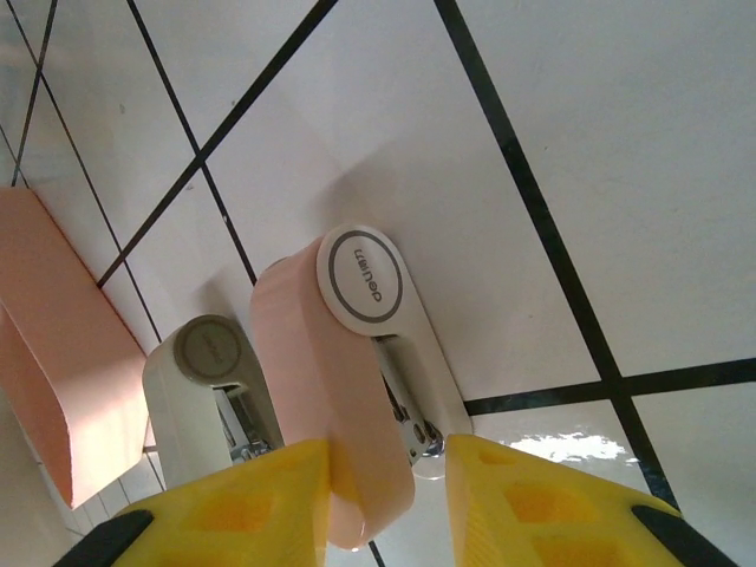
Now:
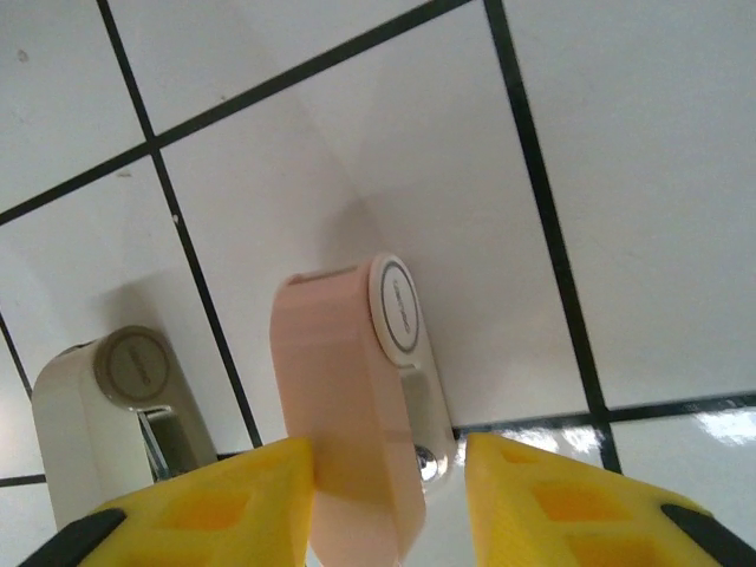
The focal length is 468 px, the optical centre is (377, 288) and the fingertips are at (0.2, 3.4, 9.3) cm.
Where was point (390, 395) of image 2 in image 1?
[357, 369]
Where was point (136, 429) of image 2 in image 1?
[213, 405]
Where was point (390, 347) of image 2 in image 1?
[344, 318]
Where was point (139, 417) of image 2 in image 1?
[216, 393]
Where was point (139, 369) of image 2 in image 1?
[213, 351]
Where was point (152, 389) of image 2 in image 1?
[225, 367]
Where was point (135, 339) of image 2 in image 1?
[206, 326]
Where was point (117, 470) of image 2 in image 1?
[200, 443]
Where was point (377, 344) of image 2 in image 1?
[330, 316]
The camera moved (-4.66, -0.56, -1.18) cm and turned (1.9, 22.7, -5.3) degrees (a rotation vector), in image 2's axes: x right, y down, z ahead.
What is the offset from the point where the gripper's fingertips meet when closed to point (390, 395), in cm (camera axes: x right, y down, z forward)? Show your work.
Match in image 1: (357, 369)
Lens distortion: small
With the camera's turn undone = (357, 369) rotated by (-1.9, -22.7, 5.3) degrees = (147, 383)
Disparity in x = 147 - 390 = -243 px
Pixels from centre = 147 - 377 = -230 px
Depth = (focal length * move right - pixels from centre * move ahead) / disparity = (468 * (-4.66) - (-230) * (-1.18)) / (-243) = (-2180.88 - 271.4) / (-243) = -2452.28 / (-243) = 10.1 cm
Right of the camera = (x - centre x) * depth / focal length = (390 - 377) * 10.1 / 468 = 0.3 cm
Down from the camera = (y - centre y) * depth / focal length = (395 - 288) * 10.1 / 468 = 2.3 cm
From the fingertips = (right, down, depth) - fingertips = (0.3, 2.3, 10.1) - (0.2, 3.4, 9.3) = (0.1, -1.1, 0.8) cm
Between the fingers? maybe
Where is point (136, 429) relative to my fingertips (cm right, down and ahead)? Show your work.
Match in image 1: (213, 405)
Lens distortion: small
With the camera's turn undone = (213, 405) rotated by (-1.9, -22.7, 5.3) degrees = (-64, 426)
Disparity in x = -64 - 136 = -200 px
Pixels from centre = -64 - 377 = -441 px
Depth = (focal length * move right - pixels from centre * move ahead) / disparity = (468 * (-4.66) - (-441) * (-1.18)) / (-200) = (-2180.88 - 520.38) / (-200) = -2701.26 / (-200) = 13.5 cm
Right of the camera = (x - centre x) * depth / focal length = (136 - 377) * 13.5 / 468 = -7.0 cm
Down from the camera = (y - centre y) * depth / focal length = (429 - 288) * 13.5 / 468 = 4.1 cm
From the fingertips = (right, down, depth) - fingertips = (-7.0, 4.1, 13.5) - (0.2, 3.4, 9.3) = (-7.2, 0.7, 4.2) cm
Between the fingers? no
